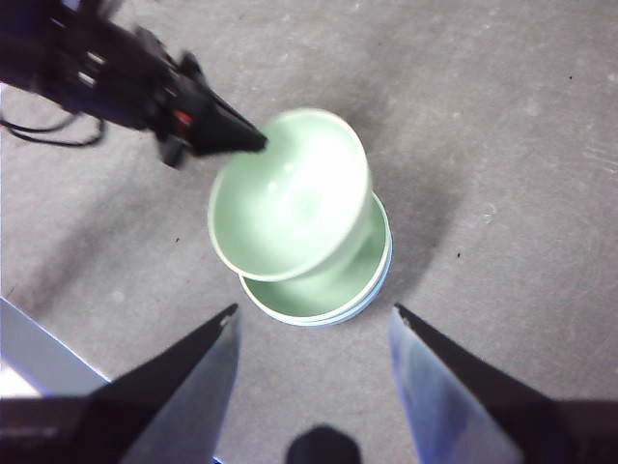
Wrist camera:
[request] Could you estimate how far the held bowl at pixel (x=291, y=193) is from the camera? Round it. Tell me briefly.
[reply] 37 centimeters or so.
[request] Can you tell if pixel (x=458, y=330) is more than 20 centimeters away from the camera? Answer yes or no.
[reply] yes
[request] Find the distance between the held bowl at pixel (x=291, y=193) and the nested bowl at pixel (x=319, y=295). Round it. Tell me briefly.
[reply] About 9 centimeters apart.
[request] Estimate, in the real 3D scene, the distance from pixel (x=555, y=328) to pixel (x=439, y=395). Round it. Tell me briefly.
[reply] Looks like 31 centimeters.
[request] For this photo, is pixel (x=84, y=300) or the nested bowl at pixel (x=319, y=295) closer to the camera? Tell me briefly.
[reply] The nested bowl at pixel (x=319, y=295) is closer.
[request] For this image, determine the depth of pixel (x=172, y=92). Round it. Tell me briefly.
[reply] Roughly 31 centimeters.
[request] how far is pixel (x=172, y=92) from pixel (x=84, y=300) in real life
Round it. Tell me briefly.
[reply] They're about 30 centimeters apart.
